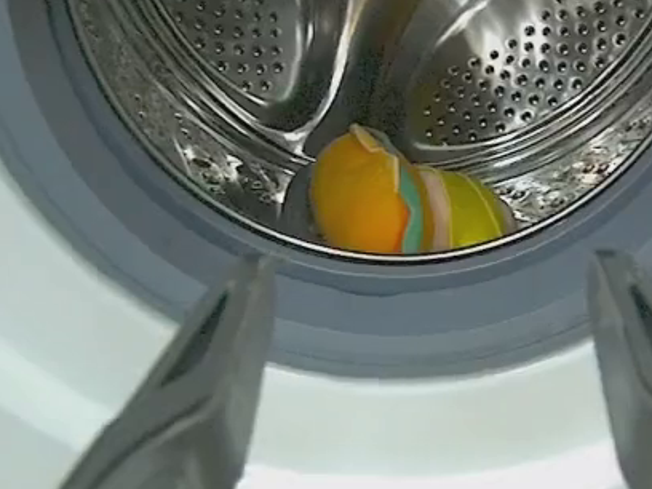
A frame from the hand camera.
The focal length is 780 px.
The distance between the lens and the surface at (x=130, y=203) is 0.395 metres.
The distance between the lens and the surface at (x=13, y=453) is 0.423 metres.
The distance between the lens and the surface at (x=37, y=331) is 0.406 metres.
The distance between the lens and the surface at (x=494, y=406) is 0.393 metres.
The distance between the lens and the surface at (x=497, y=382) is 0.387 metres.
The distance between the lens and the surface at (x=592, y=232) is 0.383 metres.
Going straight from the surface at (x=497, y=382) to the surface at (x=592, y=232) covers 0.090 metres.
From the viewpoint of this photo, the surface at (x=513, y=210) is 0.425 metres away.
